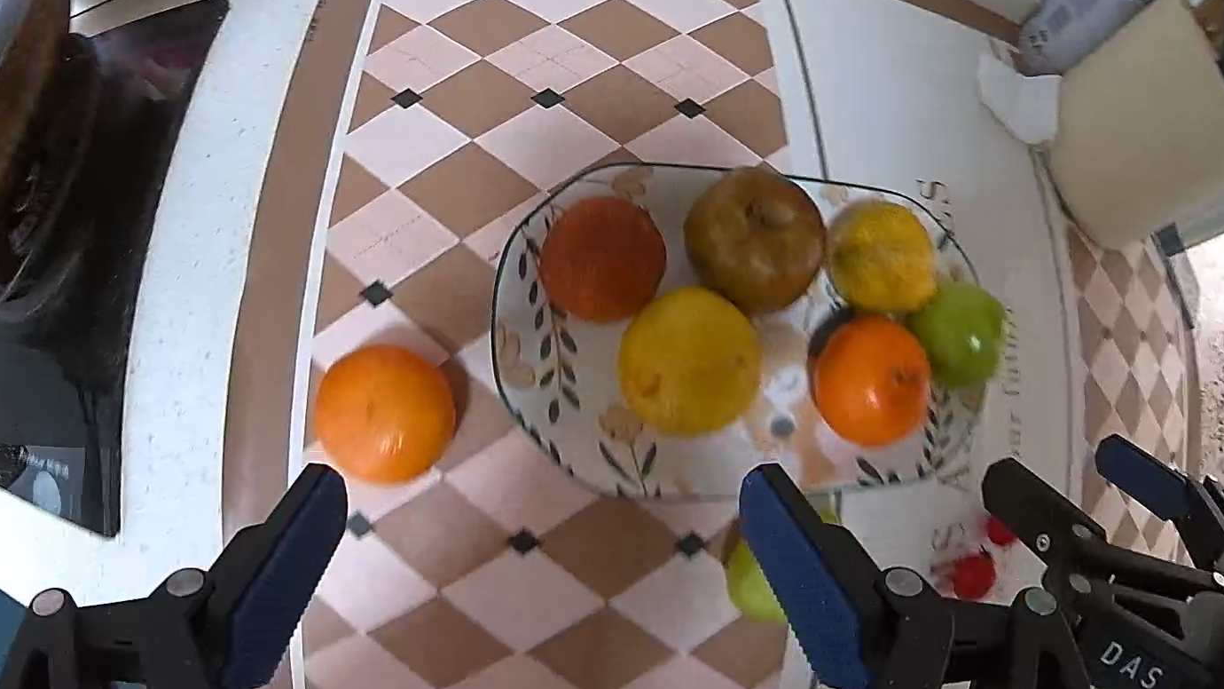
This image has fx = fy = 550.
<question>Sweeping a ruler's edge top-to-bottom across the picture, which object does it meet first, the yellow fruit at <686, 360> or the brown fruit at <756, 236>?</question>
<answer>the brown fruit</answer>
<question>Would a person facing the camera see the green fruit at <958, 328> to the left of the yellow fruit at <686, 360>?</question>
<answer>yes</answer>
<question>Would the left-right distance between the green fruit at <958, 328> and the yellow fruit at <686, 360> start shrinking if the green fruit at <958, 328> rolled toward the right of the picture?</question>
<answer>no</answer>
